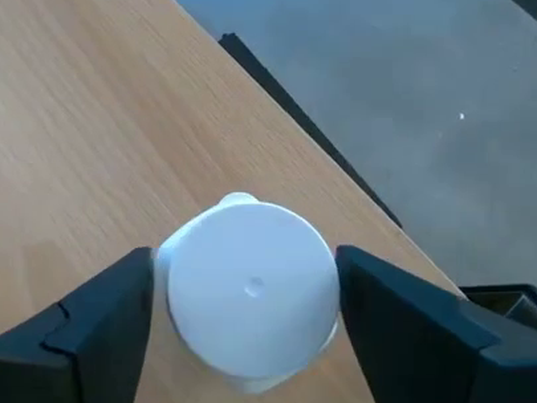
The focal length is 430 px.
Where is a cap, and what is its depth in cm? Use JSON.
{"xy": [175, 289], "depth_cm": 9.3}
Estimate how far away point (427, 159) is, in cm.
123.2
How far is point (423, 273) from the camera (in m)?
0.18
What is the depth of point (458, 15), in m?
1.37
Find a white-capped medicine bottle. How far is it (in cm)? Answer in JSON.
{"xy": [248, 284], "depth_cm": 9.3}
